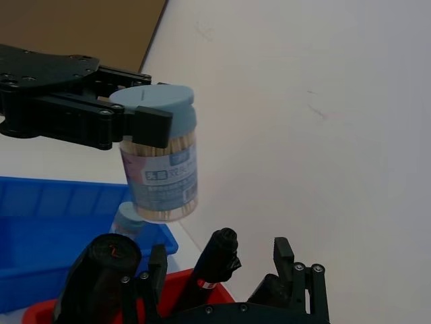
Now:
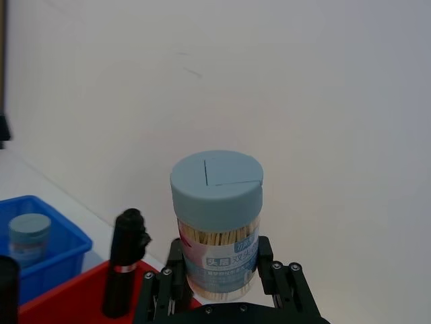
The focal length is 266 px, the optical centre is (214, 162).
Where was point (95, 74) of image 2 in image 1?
[216, 93]
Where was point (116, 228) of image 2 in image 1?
[210, 241]
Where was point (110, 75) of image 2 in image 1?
[230, 97]
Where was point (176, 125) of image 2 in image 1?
[285, 159]
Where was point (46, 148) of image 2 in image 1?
hidden
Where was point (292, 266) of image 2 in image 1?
on the gripper
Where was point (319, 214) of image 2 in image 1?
out of view
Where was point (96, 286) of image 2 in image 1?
[173, 291]
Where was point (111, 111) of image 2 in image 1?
[221, 129]
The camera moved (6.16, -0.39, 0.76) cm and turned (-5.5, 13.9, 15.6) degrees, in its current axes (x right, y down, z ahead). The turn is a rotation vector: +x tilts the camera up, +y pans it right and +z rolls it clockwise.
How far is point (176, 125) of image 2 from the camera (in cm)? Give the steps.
Same point in image 1: (285, 159)
Lens distortion: small
With the camera's turn undone = (285, 159) rotated by (5.5, -13.9, -15.6) degrees = (213, 124)
Parallax in x = 213 - 176 = 37 px
Pixels from centre = 213 - 214 = -1 px
Depth = (focal length × move right - pixels from centre × move ahead) / parallax = (266 × 6.16 - (-1) × 0.76) / 37 = (1638.56 - (-0.76)) / 37 = 1639.32 / 37 = 44.3 cm
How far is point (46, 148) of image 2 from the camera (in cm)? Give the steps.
Same point in image 1: hidden, so can't triangulate
Depth ≈ 65.2 cm
